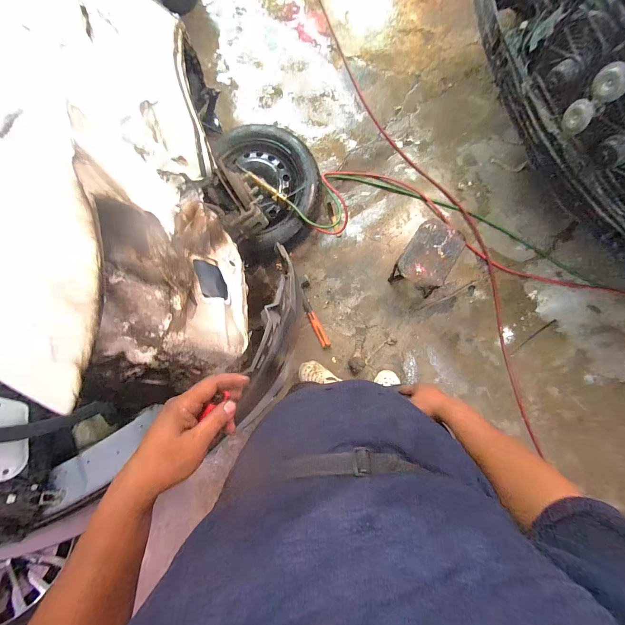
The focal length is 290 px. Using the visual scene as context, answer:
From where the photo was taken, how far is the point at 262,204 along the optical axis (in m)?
1.410

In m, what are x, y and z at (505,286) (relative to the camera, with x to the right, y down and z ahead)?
(0.865, -0.116, 1.319)

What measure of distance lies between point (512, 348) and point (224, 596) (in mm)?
1454

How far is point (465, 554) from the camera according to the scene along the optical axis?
0.193m

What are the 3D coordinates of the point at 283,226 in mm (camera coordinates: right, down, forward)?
(-138, -409, 1393)

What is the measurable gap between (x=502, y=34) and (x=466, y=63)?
46.5 cm

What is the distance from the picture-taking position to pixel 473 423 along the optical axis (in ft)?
1.613

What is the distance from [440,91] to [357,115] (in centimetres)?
40.1

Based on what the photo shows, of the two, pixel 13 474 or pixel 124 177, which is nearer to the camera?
pixel 124 177

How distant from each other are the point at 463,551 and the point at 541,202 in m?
1.546

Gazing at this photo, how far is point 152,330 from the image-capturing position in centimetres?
50.2

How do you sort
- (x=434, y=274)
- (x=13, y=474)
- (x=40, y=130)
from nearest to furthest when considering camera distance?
(x=40, y=130) → (x=13, y=474) → (x=434, y=274)

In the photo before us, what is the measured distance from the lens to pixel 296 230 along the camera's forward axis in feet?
4.529

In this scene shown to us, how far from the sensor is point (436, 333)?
136.4 centimetres

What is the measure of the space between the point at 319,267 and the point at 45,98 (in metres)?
1.155

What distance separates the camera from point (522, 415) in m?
1.273

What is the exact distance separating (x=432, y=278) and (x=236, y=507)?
1.095 meters

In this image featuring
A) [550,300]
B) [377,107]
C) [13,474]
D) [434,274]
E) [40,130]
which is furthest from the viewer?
[377,107]

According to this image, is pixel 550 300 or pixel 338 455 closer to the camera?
pixel 338 455

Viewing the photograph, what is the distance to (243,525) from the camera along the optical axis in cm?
24.2

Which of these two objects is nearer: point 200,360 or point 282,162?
point 200,360

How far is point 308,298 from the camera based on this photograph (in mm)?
1418

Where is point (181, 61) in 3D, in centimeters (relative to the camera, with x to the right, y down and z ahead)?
(-30.5, -58.5, 68.4)
